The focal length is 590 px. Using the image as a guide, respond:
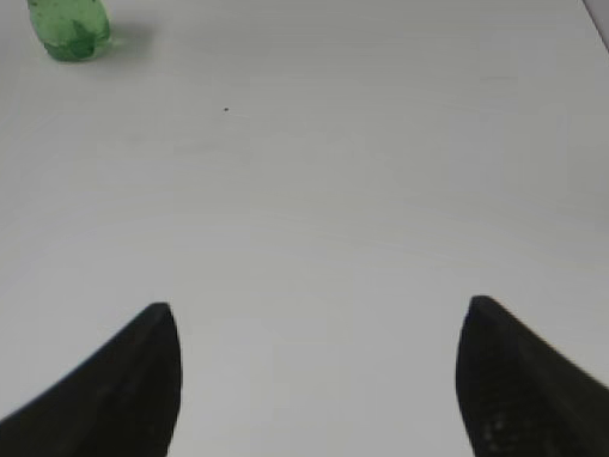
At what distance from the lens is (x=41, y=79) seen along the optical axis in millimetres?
504

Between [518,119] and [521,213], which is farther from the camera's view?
[518,119]

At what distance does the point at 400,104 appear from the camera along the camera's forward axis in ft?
1.580

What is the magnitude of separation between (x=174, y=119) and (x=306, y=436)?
0.273m

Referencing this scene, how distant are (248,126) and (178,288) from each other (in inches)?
6.02

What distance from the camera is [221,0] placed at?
571 mm

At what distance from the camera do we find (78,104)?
0.486 m

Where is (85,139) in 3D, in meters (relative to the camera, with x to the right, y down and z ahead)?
(-0.169, -0.069, 0.463)

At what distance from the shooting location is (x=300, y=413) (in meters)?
0.334

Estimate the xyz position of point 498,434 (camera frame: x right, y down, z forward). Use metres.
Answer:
(0.033, 0.035, 0.100)

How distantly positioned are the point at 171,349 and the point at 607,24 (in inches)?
21.65

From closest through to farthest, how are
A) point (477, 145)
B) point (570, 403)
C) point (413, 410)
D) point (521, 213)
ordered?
point (570, 403) < point (413, 410) < point (521, 213) < point (477, 145)

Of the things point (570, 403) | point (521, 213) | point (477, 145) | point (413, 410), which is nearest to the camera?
point (570, 403)

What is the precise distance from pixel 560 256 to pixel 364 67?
0.232 metres

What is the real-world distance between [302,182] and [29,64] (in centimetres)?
26.9

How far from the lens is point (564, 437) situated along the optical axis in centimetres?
7.7

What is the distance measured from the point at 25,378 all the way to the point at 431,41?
1.371ft

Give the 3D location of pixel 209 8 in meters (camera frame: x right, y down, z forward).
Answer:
(-0.089, -0.208, 0.563)

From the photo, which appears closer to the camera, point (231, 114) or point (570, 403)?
point (570, 403)

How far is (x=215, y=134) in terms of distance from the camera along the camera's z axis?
1.523ft

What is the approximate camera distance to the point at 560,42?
0.526m

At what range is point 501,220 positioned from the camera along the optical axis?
411 mm

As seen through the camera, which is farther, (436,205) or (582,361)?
(436,205)
